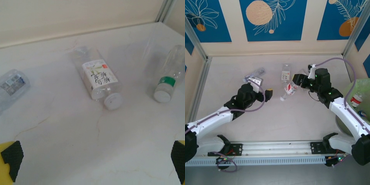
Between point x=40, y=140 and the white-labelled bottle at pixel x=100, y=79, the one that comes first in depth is point x=40, y=140.
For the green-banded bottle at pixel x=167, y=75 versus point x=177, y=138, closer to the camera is point x=177, y=138.
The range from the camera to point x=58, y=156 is 267 mm.
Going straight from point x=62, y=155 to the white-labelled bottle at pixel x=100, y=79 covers 173 mm.
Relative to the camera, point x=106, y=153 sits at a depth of 281 mm.
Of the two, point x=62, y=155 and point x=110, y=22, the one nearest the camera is point x=62, y=155.
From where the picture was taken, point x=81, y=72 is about 387 mm away.
